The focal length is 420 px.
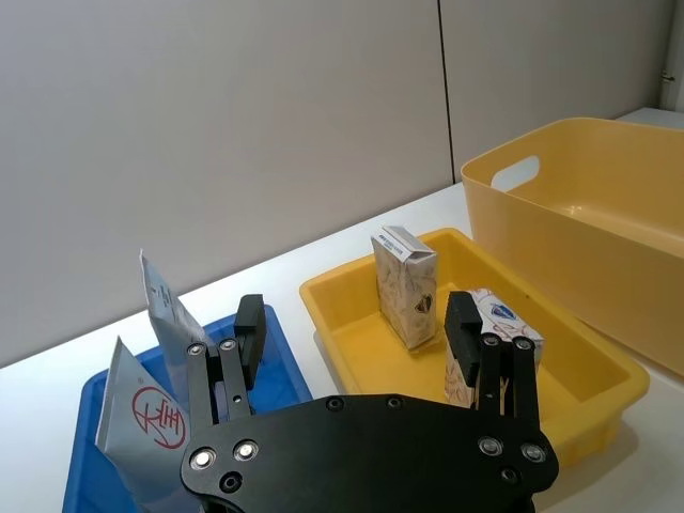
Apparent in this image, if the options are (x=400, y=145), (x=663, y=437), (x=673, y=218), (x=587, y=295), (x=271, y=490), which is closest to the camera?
(x=271, y=490)

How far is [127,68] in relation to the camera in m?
0.44

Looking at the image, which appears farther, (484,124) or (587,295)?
(484,124)

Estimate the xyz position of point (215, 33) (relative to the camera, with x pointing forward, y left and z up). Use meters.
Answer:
(0.466, 0.140, 0.251)

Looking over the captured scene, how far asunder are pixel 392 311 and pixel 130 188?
339 millimetres

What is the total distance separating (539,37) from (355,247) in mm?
444

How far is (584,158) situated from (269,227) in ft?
1.39

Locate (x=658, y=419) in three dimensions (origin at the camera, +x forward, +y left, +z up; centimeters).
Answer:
(32.3, -24.7, -12.5)

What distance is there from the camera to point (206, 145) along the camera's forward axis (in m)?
0.52

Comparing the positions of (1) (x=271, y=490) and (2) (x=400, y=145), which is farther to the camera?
(2) (x=400, y=145)

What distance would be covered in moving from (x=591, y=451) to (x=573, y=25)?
663 millimetres

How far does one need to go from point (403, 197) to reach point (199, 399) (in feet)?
1.97

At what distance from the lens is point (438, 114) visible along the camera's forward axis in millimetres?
654

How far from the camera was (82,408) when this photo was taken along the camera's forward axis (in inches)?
14.49

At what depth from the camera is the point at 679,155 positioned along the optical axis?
42.7 centimetres

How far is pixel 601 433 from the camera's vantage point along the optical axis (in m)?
0.28

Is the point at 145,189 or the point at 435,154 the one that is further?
the point at 435,154

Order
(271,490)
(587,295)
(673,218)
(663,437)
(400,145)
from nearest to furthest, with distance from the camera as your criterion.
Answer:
(271,490) < (663,437) < (587,295) < (673,218) < (400,145)

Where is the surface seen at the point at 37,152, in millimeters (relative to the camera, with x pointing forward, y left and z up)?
(437, 318, 112)

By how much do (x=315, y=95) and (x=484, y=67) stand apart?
0.28 meters

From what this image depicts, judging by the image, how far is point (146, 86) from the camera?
457 millimetres

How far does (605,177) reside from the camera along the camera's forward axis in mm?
508

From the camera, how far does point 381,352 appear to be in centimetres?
42.2
